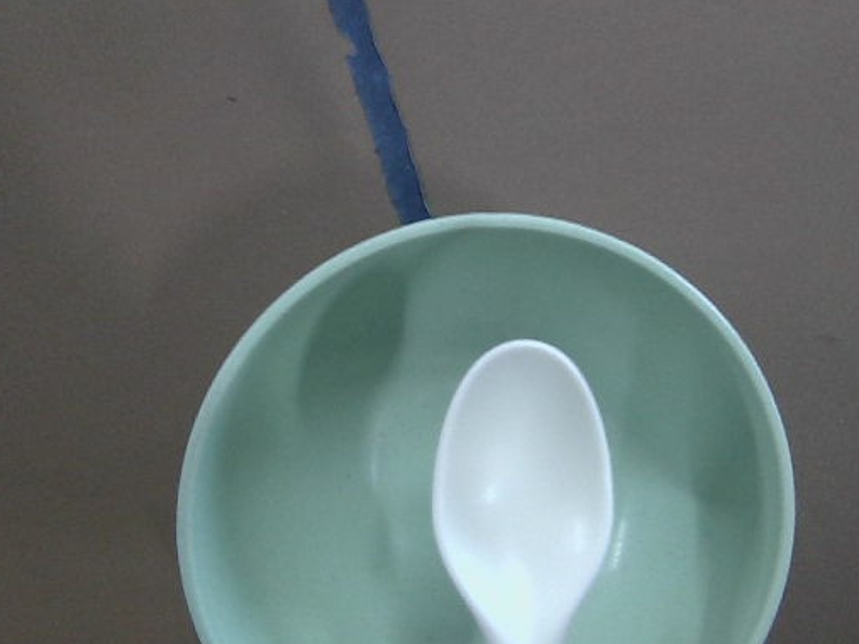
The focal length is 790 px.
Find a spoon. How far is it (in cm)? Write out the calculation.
Location: (524, 473)
Opposite edges: (437, 542), (607, 542)
Span in the image = 607 − 437 = 170 px
True span ≈ 3.2 cm
Distance = focal length × true span / span in the image = 790 × 3.2 / 170 = 14.9 cm
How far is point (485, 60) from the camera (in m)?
0.216
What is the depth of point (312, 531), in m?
0.203
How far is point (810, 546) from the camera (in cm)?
23.6
